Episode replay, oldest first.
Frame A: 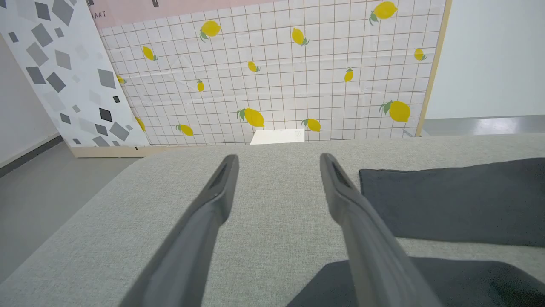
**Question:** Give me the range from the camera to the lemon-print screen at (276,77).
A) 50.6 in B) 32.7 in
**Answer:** B)

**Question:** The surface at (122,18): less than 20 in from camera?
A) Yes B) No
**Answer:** B)

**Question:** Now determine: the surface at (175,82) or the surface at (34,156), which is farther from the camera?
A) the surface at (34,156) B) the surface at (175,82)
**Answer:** A)

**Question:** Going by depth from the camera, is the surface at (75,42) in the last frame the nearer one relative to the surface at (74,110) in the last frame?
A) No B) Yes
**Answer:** B)

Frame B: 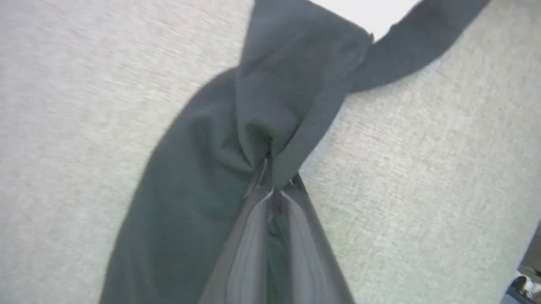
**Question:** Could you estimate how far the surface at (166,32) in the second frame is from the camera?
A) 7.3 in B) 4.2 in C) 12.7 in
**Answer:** B)

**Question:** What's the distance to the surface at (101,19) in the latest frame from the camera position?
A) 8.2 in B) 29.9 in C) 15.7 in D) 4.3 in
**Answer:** D)

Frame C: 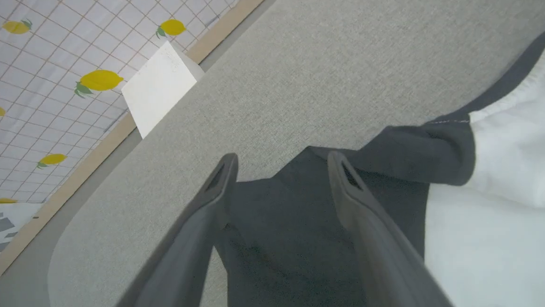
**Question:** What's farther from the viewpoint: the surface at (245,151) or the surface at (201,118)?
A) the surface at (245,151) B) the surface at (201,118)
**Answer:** B)

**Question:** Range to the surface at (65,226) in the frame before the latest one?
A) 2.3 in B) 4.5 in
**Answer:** B)

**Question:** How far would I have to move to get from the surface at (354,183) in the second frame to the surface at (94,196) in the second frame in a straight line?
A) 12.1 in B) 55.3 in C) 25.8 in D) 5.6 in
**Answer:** D)

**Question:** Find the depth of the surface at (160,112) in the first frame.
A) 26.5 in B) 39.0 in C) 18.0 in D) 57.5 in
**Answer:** B)

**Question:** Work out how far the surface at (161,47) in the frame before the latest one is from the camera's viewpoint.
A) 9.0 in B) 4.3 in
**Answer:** B)

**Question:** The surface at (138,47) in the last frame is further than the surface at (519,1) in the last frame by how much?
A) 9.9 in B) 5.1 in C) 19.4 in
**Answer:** C)

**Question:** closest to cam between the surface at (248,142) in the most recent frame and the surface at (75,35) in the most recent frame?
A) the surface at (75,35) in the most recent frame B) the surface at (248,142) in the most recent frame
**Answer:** B)

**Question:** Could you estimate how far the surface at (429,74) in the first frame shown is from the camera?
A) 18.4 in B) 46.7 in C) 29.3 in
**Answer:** C)

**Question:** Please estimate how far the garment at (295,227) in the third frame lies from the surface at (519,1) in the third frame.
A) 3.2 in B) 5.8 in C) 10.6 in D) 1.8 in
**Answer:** C)

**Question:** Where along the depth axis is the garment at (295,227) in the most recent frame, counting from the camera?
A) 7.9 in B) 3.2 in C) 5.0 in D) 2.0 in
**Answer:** A)

